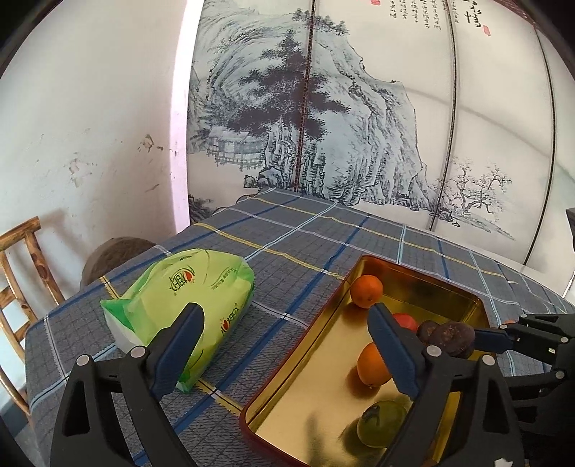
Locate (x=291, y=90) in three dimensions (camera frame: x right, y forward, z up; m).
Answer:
(0.018, 0.598, 0.502)

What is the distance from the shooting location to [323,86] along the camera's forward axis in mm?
567

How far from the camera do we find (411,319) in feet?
0.624

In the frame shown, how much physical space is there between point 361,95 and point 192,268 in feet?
2.242

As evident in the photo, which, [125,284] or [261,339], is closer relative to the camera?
[261,339]

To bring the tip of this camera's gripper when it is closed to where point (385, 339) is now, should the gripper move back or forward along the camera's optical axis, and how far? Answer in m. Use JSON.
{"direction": "back", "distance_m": 0.049}

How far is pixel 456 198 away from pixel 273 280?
2.261ft

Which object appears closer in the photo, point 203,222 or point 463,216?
point 203,222

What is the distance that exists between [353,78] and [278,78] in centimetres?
24.5

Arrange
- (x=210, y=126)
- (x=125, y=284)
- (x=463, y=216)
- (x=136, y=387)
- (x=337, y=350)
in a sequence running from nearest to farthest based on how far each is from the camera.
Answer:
(x=136, y=387)
(x=337, y=350)
(x=125, y=284)
(x=463, y=216)
(x=210, y=126)

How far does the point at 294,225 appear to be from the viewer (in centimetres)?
45.3

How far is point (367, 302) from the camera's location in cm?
22.9

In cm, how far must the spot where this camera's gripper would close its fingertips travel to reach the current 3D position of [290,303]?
12.2

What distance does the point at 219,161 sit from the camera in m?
0.791

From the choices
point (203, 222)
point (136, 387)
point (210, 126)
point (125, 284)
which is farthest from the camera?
point (210, 126)

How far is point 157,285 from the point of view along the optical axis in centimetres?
14.9

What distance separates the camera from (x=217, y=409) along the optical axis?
0.126 meters

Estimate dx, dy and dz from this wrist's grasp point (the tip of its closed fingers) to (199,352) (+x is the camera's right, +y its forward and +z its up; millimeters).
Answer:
(-60, 3, -41)

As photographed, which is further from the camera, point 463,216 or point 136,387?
point 463,216

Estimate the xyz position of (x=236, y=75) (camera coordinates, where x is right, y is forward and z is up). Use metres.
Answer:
(-0.179, 0.615, 0.608)

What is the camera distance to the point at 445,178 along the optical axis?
570mm

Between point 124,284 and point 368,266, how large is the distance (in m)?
0.316

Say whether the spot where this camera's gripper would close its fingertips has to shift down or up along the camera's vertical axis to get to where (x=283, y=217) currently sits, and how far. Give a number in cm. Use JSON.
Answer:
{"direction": "up", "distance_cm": 9.2}

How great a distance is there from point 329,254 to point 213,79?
78.6 cm

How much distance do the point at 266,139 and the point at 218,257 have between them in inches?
24.31

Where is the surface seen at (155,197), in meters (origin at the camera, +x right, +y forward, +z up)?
(-0.570, 0.832, 0.205)

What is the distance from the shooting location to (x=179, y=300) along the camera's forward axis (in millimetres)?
158
